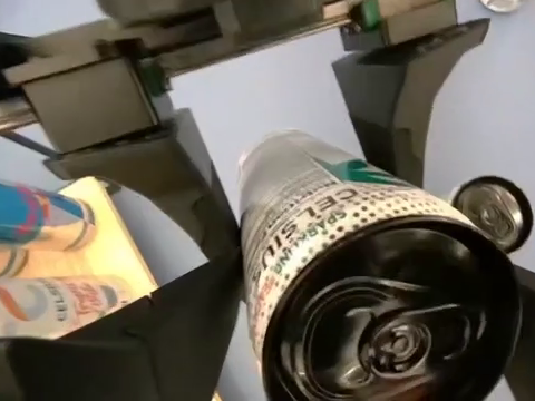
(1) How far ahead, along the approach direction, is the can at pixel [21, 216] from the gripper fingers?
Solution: Around 14.0 centimetres to go.
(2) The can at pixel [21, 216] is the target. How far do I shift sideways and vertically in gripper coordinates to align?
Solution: It's 22.6 centimetres left and 4.1 centimetres down.
